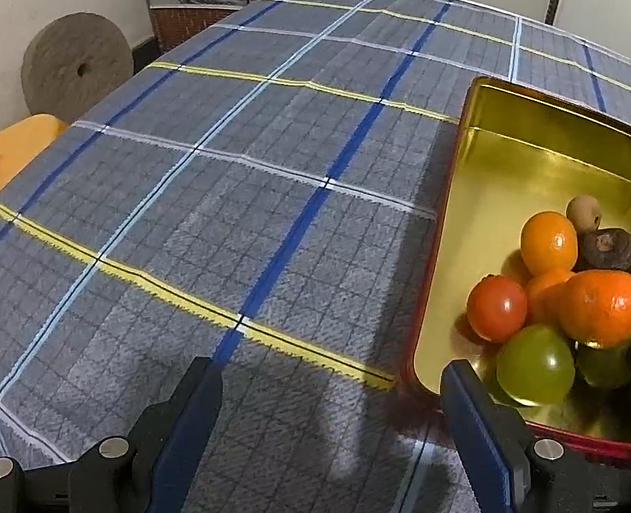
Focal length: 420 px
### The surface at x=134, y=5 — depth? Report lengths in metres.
1.347 m

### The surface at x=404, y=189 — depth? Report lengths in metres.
0.255 m

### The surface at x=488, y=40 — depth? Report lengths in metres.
0.409 m

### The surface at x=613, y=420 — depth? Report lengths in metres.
0.158 m

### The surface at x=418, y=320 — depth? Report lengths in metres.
0.145 m

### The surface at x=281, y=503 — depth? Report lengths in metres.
0.147 m

